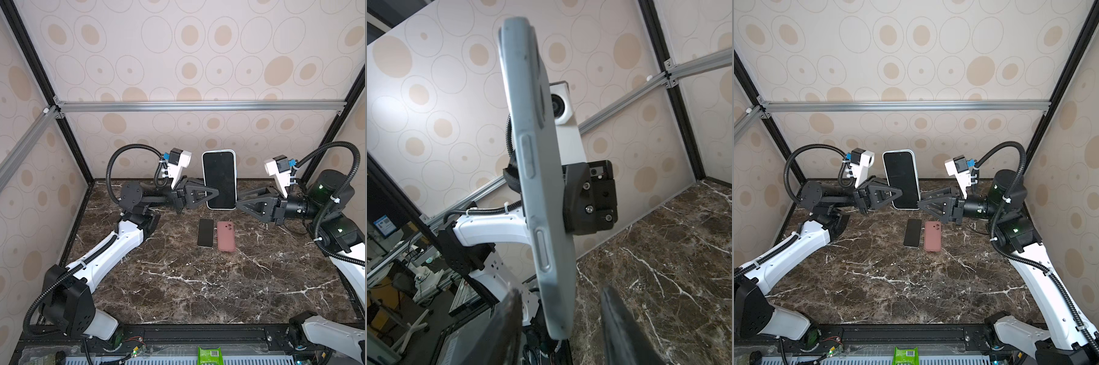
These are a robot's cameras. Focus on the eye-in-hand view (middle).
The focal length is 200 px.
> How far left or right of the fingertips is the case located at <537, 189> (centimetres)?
1 centimetre left.
